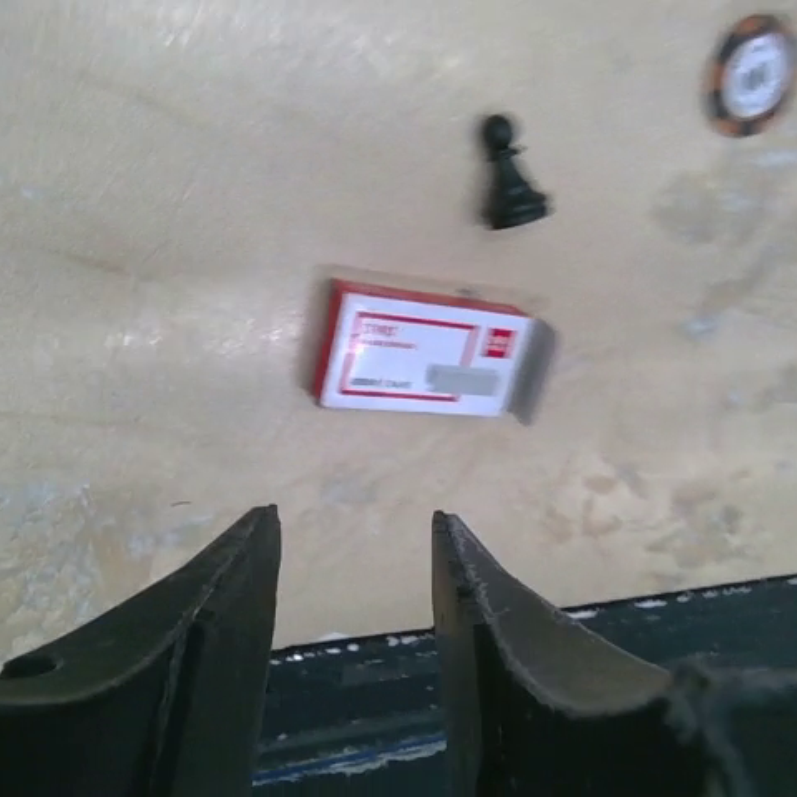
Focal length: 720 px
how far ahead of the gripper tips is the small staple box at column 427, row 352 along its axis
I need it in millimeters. Estimated 82mm.
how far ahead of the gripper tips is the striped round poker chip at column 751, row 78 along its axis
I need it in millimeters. Estimated 170mm.
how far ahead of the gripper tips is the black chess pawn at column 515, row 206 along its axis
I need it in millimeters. Estimated 107mm.
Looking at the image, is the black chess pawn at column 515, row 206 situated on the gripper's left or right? Right, no doubt.
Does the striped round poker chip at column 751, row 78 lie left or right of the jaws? It's right for the striped round poker chip at column 751, row 78.
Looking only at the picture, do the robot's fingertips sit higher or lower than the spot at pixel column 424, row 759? In the picture, the robot's fingertips appear higher than the spot at pixel column 424, row 759.
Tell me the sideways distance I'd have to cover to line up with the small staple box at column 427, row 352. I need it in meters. Probably 0.019m right.
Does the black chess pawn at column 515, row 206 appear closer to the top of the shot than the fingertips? Yes.
